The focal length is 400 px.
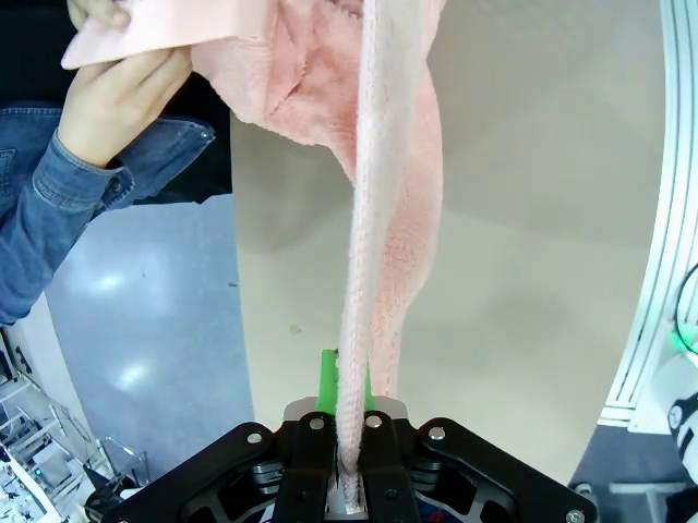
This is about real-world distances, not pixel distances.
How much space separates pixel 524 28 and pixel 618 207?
0.802ft

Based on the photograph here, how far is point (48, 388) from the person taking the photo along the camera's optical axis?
10.705 ft

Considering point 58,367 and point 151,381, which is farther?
point 58,367

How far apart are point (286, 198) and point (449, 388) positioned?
1.204 feet

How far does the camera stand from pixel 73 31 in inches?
10.99

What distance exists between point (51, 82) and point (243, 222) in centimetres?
36.0

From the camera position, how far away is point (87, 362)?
2625mm

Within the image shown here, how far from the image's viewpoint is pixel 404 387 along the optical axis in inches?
22.91

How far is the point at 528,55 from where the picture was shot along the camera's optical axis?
38.7 cm

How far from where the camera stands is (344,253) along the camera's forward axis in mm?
551

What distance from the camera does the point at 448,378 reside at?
55.2cm

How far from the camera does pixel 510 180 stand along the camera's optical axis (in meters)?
0.443

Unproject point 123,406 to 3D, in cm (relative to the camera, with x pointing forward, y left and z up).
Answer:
(262.2, 176.3, -109.4)

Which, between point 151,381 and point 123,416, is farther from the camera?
point 123,416

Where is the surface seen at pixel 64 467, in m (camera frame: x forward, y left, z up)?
(3.514, 3.501, -2.475)

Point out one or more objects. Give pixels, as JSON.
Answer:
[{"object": "towel", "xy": [360, 272]}]

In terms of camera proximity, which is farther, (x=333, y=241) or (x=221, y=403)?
(x=221, y=403)

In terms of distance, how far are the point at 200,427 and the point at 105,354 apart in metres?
0.935
